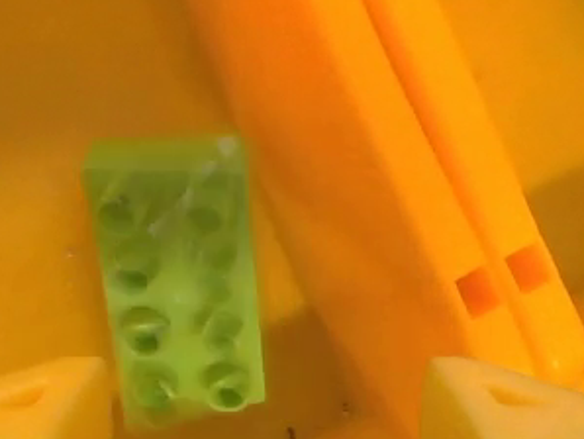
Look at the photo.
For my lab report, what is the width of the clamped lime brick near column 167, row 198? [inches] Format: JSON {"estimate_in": 1.2}
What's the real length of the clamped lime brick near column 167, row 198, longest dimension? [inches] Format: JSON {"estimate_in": 2.3}
